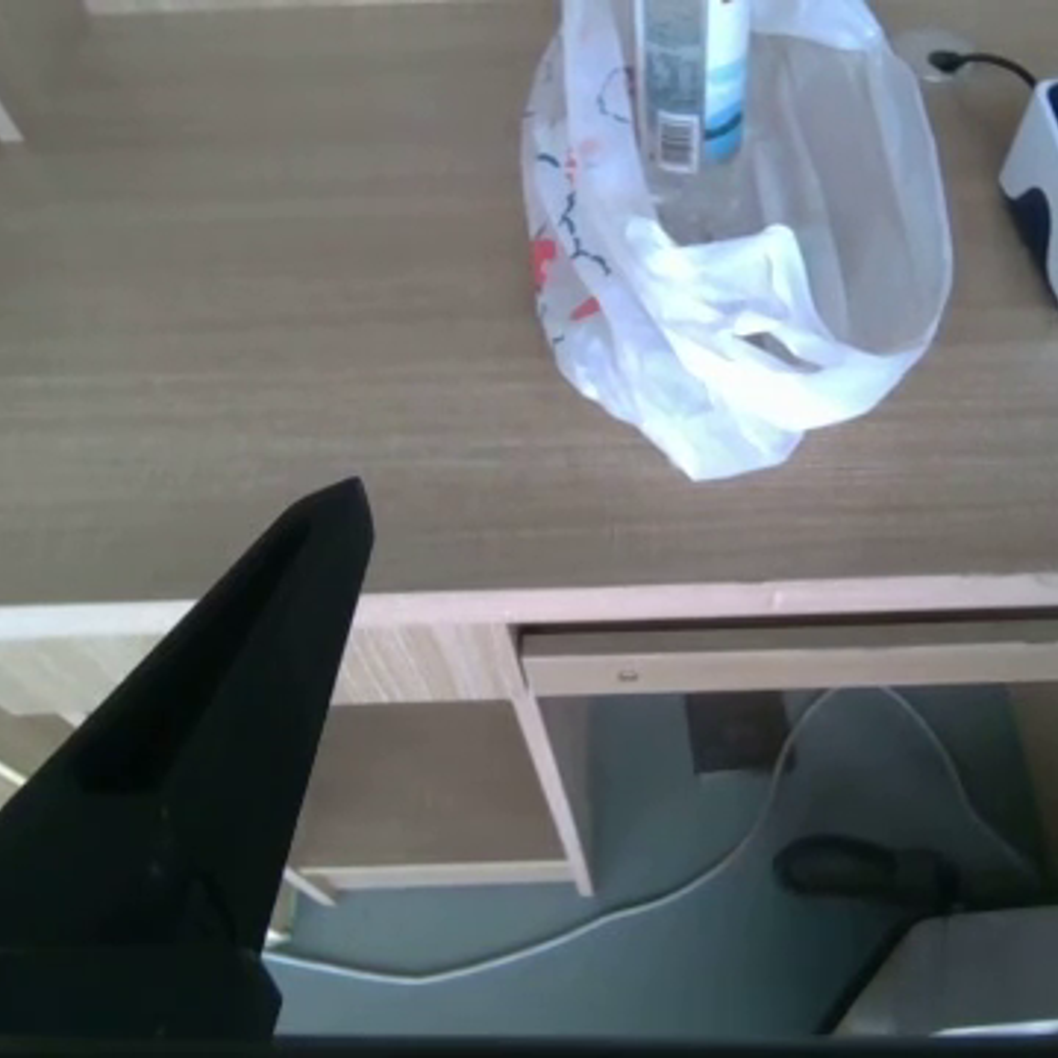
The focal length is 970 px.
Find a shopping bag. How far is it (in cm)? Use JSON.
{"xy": [736, 251], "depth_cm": 33.9}
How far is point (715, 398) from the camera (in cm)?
39.1
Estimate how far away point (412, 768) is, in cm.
97.7
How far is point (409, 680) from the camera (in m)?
0.52
